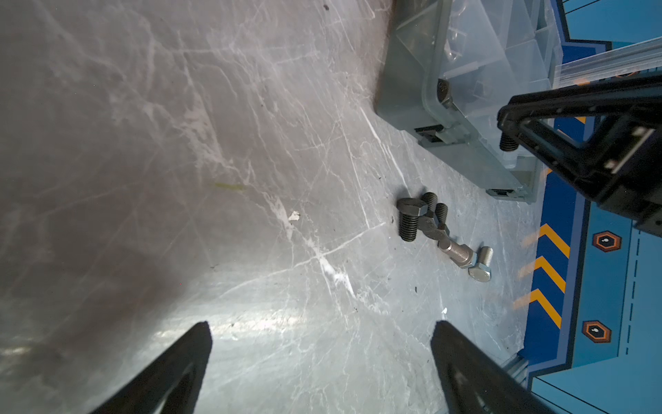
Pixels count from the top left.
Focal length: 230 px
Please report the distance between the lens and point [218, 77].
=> Around 0.114 m.
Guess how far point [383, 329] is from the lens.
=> Around 0.212 m.
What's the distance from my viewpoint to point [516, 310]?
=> Around 0.496 m.
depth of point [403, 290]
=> Around 0.226 m.
